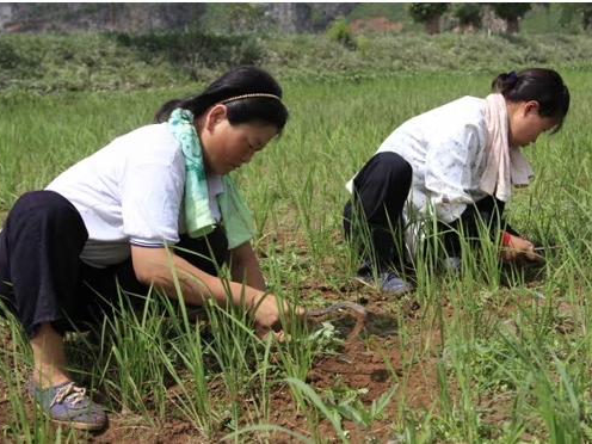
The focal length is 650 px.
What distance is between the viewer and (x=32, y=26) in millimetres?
62993

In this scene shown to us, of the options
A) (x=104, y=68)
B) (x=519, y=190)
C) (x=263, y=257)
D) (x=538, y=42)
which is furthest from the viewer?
(x=538, y=42)

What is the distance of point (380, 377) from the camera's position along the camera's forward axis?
5.20 ft

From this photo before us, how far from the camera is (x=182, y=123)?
5.17 ft

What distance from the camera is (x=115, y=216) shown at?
1.55 m

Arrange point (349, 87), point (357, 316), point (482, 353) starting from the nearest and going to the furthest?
point (482, 353) → point (357, 316) → point (349, 87)

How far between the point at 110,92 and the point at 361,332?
11.6 metres

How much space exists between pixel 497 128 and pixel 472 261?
2.06ft

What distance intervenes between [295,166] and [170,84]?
12.7 m

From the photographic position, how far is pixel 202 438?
4.55 ft

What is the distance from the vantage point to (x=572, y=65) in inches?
672

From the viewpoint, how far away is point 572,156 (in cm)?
338

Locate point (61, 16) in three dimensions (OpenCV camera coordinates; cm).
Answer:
(-2369, -2081, 6595)

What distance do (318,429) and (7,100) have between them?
362 inches

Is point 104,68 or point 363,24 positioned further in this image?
point 363,24

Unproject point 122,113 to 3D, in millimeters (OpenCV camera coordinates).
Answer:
(-1749, -1088, 6559)

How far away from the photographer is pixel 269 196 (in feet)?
8.91

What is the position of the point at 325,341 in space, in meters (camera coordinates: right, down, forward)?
(0.08, 0.31, 1.69)

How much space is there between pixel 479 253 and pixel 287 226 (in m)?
1.00

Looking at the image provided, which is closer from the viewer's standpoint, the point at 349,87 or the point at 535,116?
the point at 535,116

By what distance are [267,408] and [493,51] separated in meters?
24.0

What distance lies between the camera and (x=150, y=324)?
1425mm

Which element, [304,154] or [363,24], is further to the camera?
[363,24]
